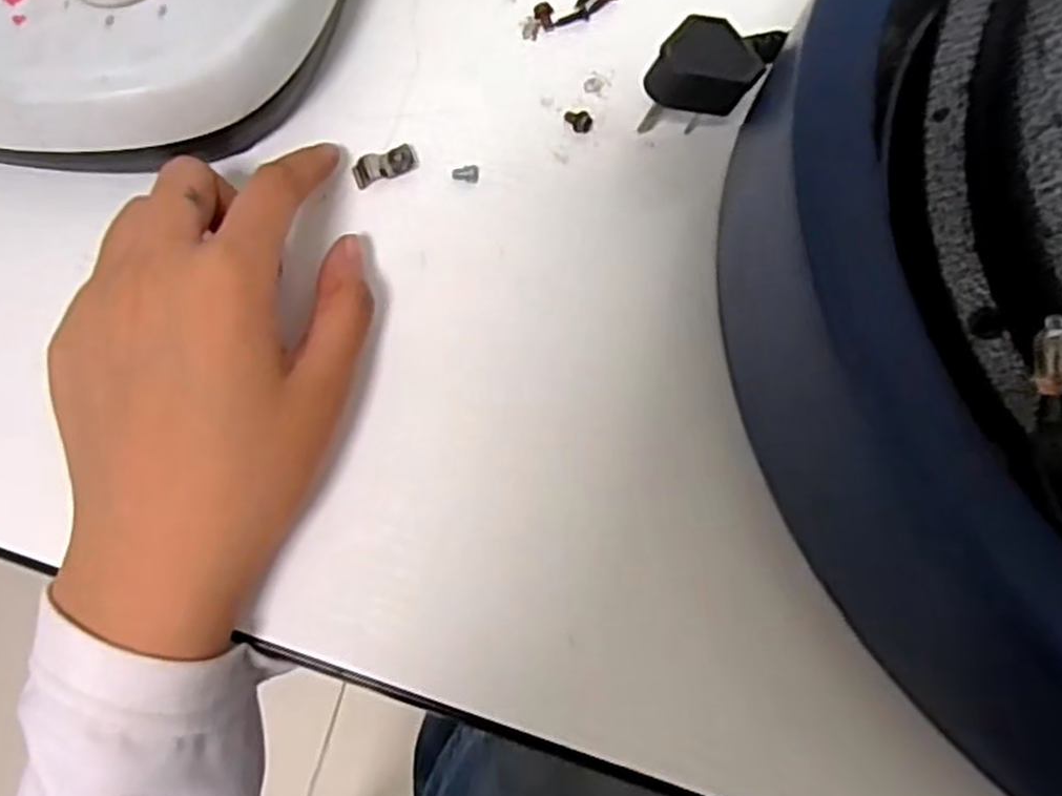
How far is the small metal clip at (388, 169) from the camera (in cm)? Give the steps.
Edges: (353, 176), (415, 153)
True size ≈ 2.3 cm
Apparent size = √((415 - 353)² + (176 - 153)²) = 66 px
Focal length ≈ 820 px
Depth = focal length × true size / apparent size = 820 × 2.3 / 66 = 28.6 cm
